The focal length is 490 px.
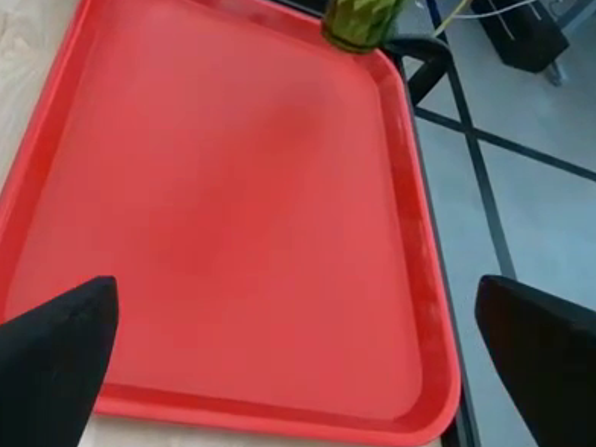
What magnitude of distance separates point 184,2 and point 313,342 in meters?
0.373

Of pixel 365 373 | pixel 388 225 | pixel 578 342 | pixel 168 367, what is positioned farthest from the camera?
pixel 388 225

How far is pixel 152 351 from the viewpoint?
31.2 centimetres

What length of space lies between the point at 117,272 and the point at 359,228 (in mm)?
217

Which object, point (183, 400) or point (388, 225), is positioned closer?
point (183, 400)

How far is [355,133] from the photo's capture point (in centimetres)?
51.5

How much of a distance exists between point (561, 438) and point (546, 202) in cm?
228.3

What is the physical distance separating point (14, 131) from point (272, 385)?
0.868 feet

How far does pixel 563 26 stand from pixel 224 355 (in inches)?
126.47

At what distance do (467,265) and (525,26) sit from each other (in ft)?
5.356

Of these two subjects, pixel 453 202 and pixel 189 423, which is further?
pixel 453 202

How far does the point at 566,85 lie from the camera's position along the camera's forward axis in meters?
2.853

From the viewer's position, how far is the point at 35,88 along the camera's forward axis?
373 mm

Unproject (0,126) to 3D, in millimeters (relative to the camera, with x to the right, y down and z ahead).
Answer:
(-222, -72, 343)

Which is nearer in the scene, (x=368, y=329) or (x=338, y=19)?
(x=368, y=329)

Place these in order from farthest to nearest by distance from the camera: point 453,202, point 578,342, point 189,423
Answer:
point 453,202
point 189,423
point 578,342

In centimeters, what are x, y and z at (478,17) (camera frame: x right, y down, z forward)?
(100.2, -115.7, 282.3)

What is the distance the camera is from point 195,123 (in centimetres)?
42.8

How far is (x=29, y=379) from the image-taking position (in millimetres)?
68

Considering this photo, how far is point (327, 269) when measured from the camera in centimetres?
40.9

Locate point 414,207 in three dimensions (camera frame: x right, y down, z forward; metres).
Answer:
(0.107, -0.015, 0.470)

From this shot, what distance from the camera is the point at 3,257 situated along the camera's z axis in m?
0.286

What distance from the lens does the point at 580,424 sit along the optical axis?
0.272ft
